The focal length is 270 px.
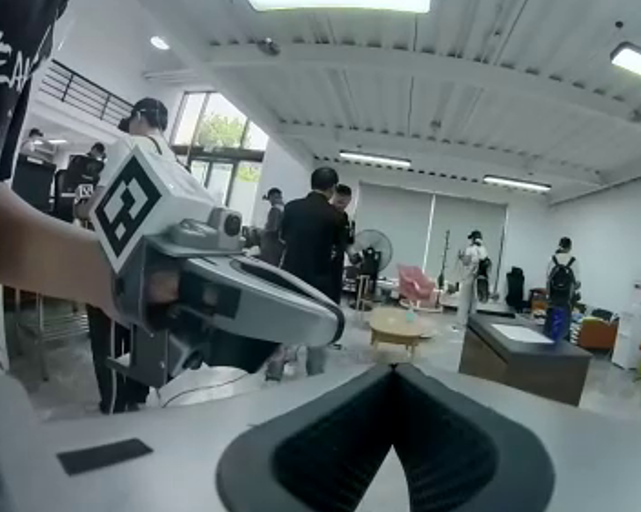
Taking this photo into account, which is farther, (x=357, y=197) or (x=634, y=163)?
(x=357, y=197)

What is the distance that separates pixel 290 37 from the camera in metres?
2.219

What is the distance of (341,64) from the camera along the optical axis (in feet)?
7.121

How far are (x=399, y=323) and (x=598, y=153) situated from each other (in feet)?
12.092

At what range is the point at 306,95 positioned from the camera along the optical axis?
3378 mm

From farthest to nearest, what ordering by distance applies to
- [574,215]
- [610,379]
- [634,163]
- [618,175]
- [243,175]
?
[243,175], [574,215], [618,175], [634,163], [610,379]

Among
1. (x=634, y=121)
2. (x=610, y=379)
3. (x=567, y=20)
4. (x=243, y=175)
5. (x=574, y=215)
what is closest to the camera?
(x=567, y=20)

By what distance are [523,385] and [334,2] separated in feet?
7.945

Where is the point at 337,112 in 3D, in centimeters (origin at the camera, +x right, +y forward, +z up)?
(17.8, 368.6, 207.2)

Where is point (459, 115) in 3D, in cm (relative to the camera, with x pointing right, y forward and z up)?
(166.9, 284.6, 176.9)

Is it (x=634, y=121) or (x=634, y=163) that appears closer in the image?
(x=634, y=121)

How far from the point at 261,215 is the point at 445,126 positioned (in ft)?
14.893

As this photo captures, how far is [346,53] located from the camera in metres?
2.130

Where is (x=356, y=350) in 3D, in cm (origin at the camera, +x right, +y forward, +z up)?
(37.2, 304.9, -107.9)

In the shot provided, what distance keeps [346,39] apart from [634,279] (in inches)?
187.86

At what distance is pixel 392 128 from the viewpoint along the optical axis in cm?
379.2

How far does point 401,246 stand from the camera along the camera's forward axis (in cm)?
527.0

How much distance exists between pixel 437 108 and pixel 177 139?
316.47 inches

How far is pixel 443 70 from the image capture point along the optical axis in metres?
1.896

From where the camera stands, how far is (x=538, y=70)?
5.177ft

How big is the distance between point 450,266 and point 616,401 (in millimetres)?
3694

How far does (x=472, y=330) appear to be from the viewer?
1.676 meters

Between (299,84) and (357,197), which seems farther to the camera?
(357,197)
